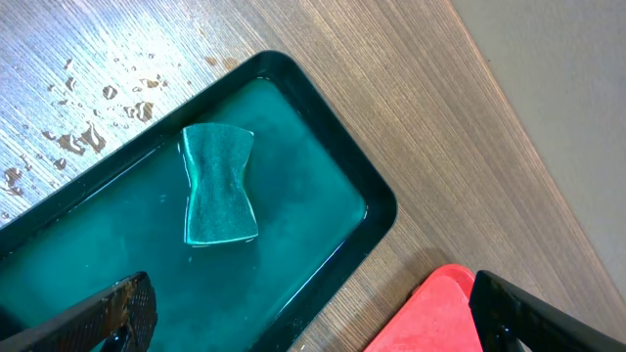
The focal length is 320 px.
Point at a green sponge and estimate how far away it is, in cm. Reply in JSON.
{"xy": [216, 143], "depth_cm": 23.9}
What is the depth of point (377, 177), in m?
0.288
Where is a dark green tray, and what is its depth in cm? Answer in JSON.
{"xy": [270, 65], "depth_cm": 27.2}
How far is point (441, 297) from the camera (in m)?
0.350
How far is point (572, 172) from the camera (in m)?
0.438
